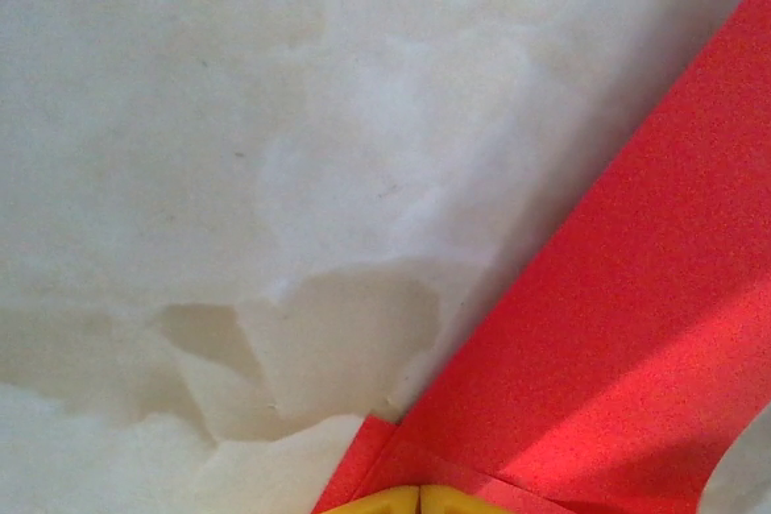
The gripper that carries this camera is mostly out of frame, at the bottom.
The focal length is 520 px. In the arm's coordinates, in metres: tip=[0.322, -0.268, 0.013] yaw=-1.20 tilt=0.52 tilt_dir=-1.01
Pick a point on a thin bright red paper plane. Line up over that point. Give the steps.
Thin bright red paper plane: at (683, 293)
Going straight down, the gripper lands at: (416, 508)
Gap right in the picture ≈ 0.055 m
Gap up in the picture ≈ 0.034 m
Picture right, in the arm's axes = (cos(yaw), sin(yaw)) = (cos(-1.20), sin(-1.20)) = (0.362, -0.932)
Picture up, in the arm's axes = (-sin(yaw), cos(yaw)) = (0.932, 0.362)
Move = gap right × picture right + gap up × picture up = 0.055 × (0.362, -0.932) + 0.034 × (0.932, 0.362) = (0.052, -0.039) m
Goal = tip + move = (0.322, -0.268) + (0.052, -0.039) = (0.374, -0.307) m
Distance to move = √(0.052² + (-0.039)²) = 0.065 m
Lined up before the move (within 0.02 m)? 0.065 ≥ 0.02, so no
